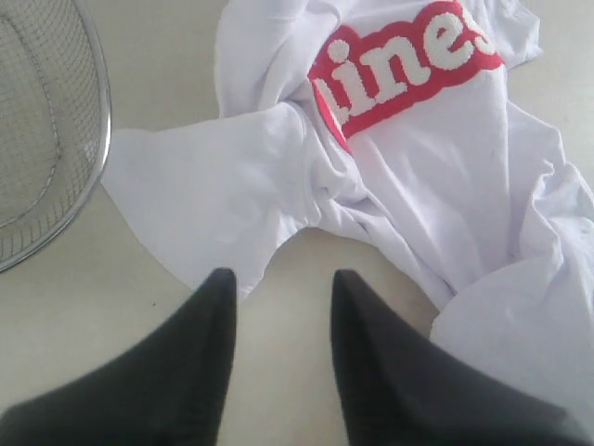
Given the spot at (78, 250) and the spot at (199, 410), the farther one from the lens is the spot at (78, 250).
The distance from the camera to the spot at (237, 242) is 0.340m.
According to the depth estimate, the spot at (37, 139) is 0.334m from the camera.
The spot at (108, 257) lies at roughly 0.331m from the camera.
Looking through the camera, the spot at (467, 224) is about 0.387m away.
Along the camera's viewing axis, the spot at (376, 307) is 0.096m out.
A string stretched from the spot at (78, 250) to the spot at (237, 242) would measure 0.112m.
